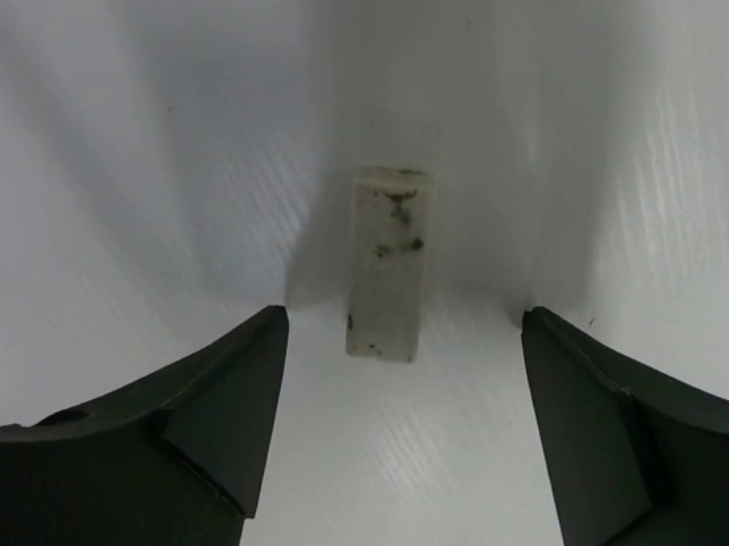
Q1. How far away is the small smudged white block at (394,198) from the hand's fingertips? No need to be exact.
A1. approx. 4 cm

